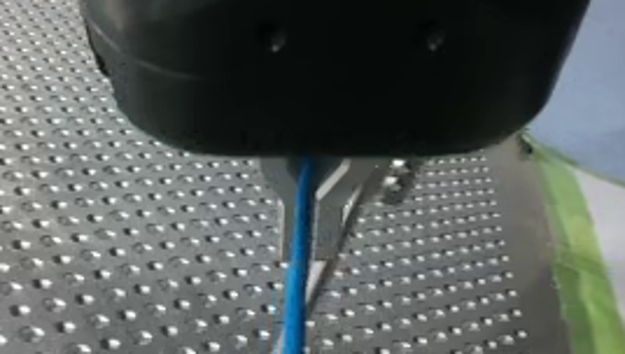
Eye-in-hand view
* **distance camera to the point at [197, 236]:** 37.6 centimetres
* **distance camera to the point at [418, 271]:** 42.5 centimetres
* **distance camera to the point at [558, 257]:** 50.7 centimetres
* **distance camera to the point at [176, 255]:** 35.5 centimetres
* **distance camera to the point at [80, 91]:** 47.3 centimetres
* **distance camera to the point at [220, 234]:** 38.6 centimetres
